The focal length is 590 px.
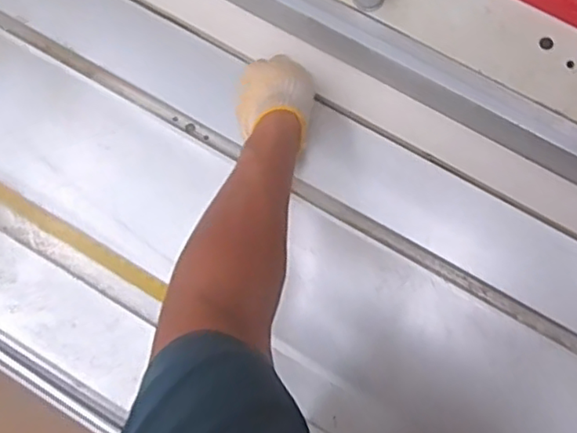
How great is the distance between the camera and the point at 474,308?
62.2cm

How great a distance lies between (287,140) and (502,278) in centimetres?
28.1

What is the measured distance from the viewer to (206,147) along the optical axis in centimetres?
70.8

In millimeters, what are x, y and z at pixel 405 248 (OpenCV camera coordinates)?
(134, 33, 652)

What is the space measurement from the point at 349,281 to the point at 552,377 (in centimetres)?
23.2

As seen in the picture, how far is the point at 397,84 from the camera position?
2.111ft

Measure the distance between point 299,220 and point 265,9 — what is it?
0.242 meters

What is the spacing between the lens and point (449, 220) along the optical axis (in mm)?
641

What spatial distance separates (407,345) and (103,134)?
1.373 feet

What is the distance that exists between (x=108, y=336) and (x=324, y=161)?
282 mm

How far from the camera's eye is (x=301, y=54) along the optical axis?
0.676m

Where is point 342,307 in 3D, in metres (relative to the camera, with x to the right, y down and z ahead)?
(0.063, 0.092, 0.643)

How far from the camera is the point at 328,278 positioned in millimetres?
647

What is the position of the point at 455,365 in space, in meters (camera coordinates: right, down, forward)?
(0.180, 0.154, 0.621)

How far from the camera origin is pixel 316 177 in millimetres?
670

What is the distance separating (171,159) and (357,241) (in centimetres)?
23.4

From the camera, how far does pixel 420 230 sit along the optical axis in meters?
0.647

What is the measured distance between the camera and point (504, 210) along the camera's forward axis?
0.624 m
